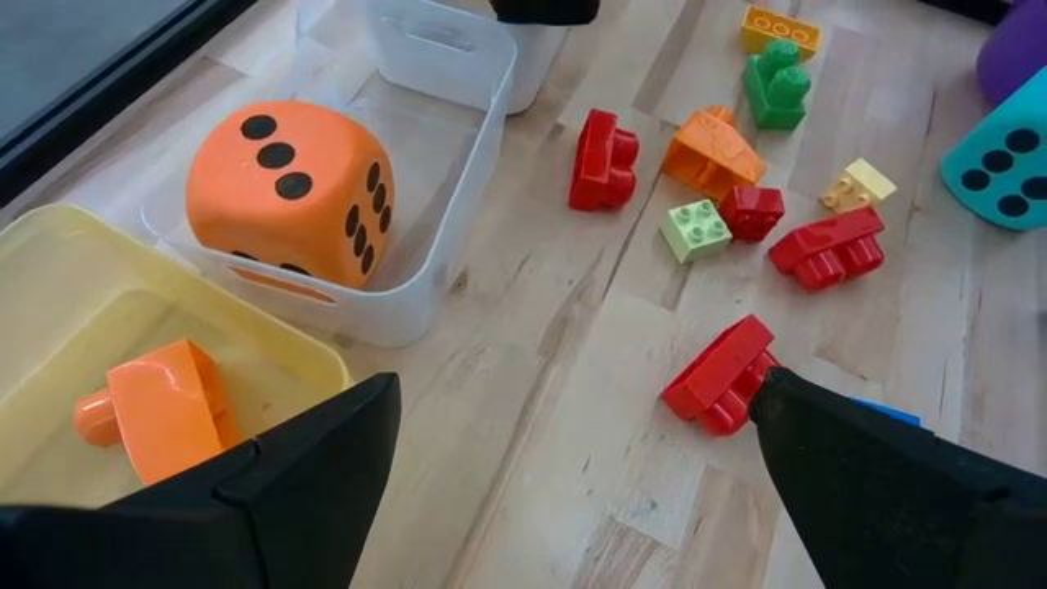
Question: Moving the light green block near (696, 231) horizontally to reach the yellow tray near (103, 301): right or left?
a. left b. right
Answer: a. left

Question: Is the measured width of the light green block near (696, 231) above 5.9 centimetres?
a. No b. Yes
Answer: a. No

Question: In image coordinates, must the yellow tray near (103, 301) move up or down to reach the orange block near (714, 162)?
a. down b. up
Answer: b. up

